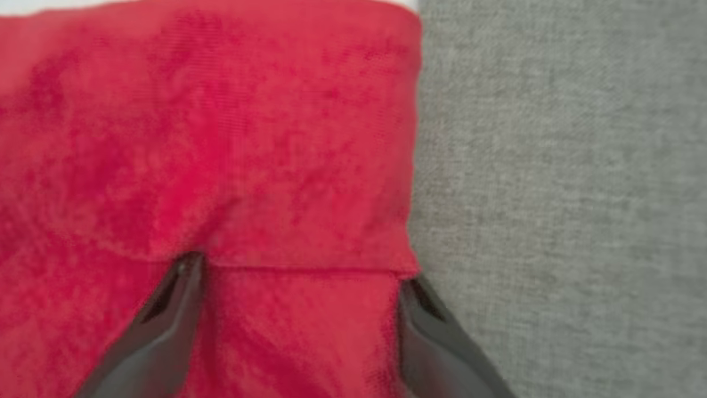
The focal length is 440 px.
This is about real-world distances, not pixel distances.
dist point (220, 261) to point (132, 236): 2.3 cm
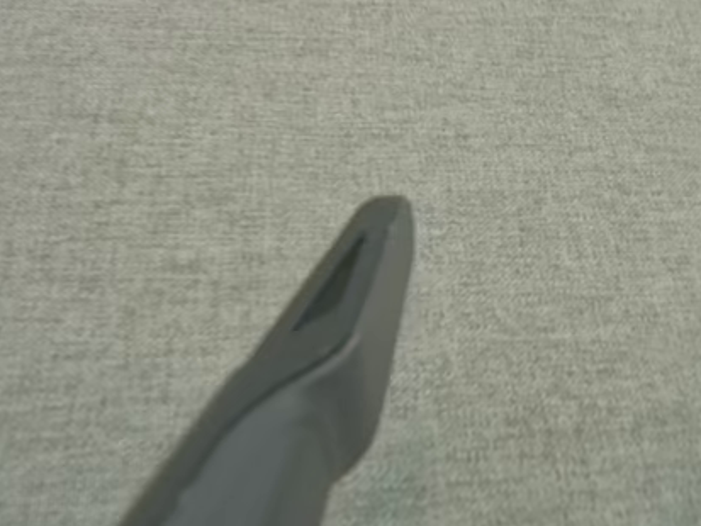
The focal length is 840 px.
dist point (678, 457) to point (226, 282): 8.5 cm
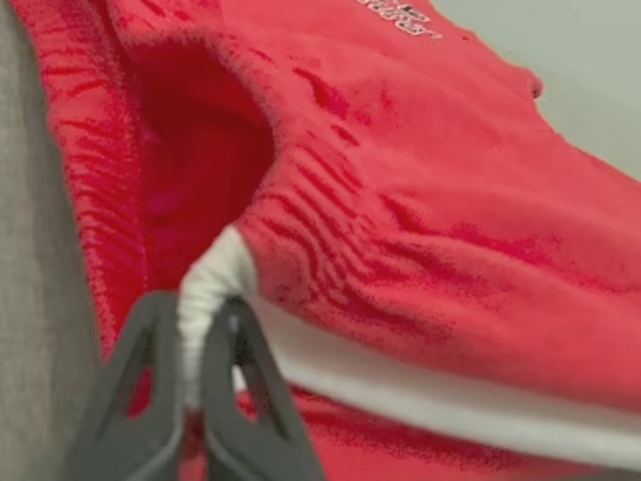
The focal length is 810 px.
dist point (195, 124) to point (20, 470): 7.8 cm
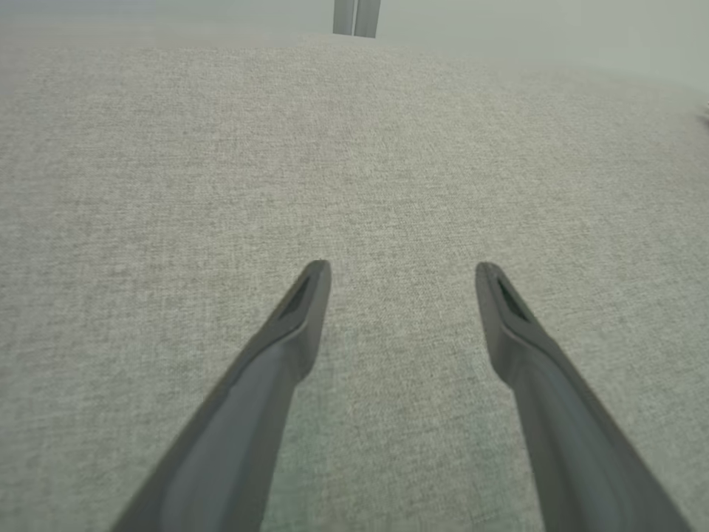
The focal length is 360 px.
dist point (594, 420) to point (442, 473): 6.4 cm
